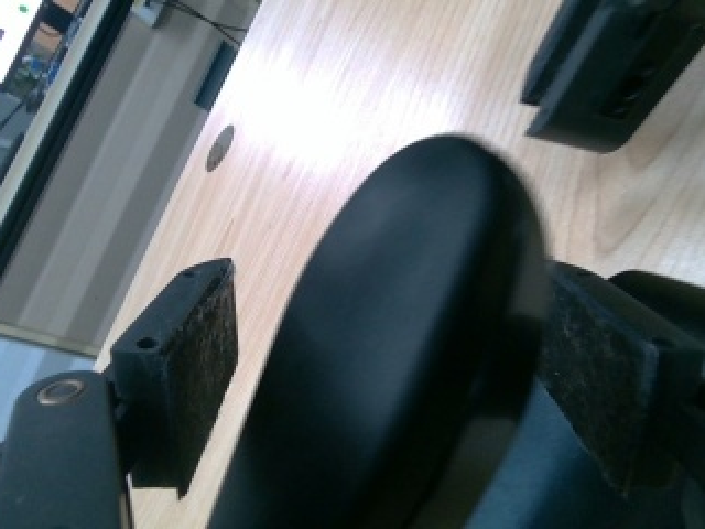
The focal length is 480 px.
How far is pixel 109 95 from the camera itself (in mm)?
1328

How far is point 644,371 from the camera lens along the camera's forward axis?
69 millimetres

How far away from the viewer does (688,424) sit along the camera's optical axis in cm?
6.5

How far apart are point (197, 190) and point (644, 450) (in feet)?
1.458

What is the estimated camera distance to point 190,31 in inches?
55.86

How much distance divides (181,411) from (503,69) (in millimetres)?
198

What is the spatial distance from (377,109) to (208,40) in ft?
4.621

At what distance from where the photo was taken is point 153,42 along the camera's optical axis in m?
1.352

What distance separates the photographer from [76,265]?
1.347 m

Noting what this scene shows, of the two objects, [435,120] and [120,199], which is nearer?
[435,120]

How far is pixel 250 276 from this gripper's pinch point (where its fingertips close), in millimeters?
212

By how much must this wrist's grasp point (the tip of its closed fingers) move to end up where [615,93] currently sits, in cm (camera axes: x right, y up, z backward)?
(6.4, 5.2, -1.4)

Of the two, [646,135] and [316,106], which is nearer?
[646,135]

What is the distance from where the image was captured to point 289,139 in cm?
34.5

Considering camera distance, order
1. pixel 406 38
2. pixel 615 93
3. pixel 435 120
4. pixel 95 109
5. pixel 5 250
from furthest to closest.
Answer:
1. pixel 95 109
2. pixel 5 250
3. pixel 406 38
4. pixel 435 120
5. pixel 615 93

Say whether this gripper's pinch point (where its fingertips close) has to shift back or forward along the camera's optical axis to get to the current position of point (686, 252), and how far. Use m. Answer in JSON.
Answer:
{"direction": "forward", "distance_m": 0.020}

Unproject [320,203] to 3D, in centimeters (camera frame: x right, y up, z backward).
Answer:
(-1.9, 3.6, -28.1)

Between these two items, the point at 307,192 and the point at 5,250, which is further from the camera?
the point at 5,250

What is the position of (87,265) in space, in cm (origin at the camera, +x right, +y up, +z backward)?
(-78.0, -0.3, -136.9)

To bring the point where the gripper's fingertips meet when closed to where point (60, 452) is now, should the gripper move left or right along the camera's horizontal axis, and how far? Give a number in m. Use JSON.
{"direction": "left", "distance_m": 0.039}

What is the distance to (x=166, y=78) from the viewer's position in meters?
1.405

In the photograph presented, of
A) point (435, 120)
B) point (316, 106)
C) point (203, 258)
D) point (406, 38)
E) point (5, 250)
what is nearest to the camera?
point (435, 120)

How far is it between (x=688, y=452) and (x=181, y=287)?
0.264 feet

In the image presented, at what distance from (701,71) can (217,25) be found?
1.565 m

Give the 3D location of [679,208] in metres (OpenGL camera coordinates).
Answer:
(0.093, 0.016, -0.139)

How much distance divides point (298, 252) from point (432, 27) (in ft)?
0.476

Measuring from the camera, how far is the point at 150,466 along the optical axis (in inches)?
2.85
